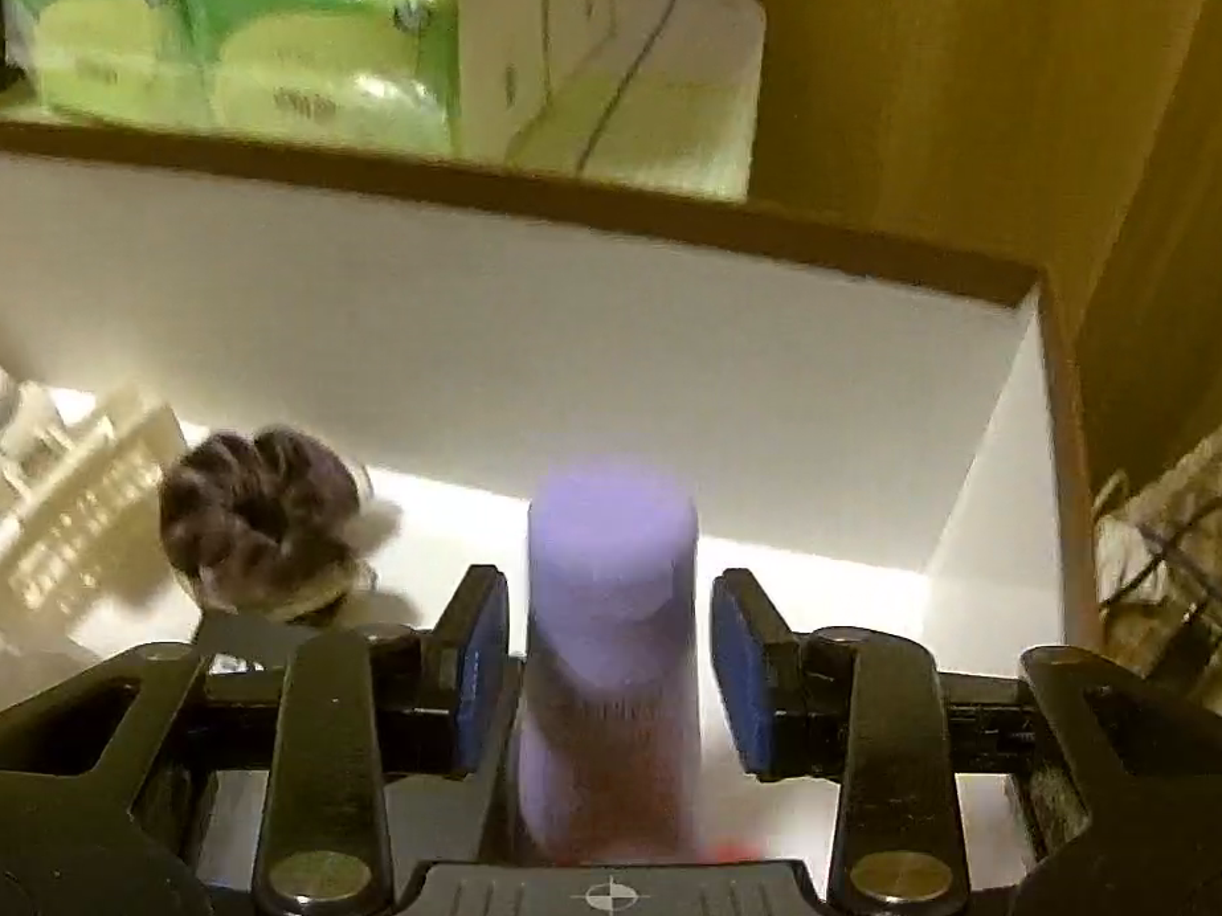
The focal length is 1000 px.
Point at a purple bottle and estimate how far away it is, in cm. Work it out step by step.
Position in the image: (609, 630)
Opposite edges: (527, 662), (696, 670)
Apparent size = sqrt((696 - 527)**2 + (670 - 662)**2) = 169 px
Physical size ~ 2.3 cm
Depth = focal length * physical size / apparent size = 1000 * 2.3 / 169 = 13.6 cm
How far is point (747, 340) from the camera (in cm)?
21.3
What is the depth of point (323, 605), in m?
0.234
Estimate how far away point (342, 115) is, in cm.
35.6
